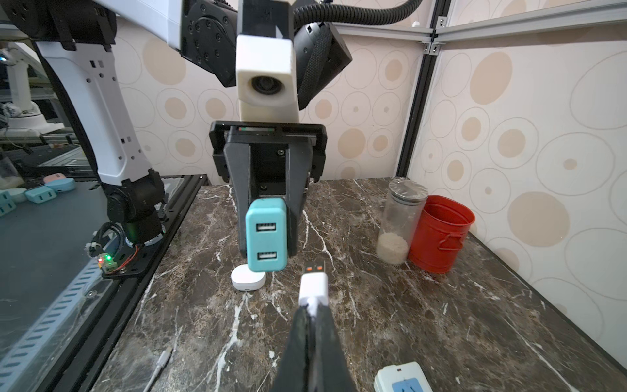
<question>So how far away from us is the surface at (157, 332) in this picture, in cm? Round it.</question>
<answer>~33 cm</answer>
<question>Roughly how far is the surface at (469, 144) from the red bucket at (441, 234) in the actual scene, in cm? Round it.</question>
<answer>~33 cm</answer>
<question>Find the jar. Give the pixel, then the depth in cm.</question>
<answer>(398, 224), 41 cm</answer>
